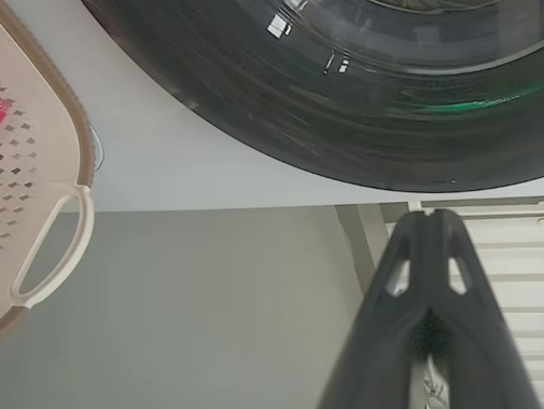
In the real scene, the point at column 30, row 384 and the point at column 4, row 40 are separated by 15.5in, point to point.
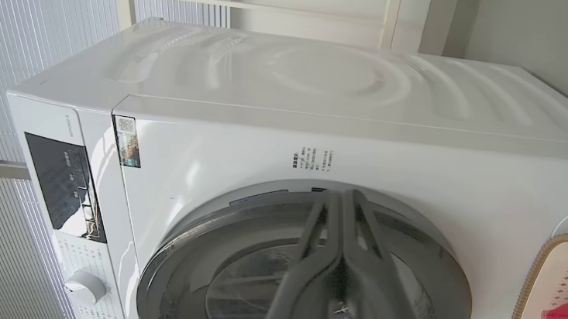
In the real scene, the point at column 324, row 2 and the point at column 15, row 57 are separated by 44.9in, point to point.
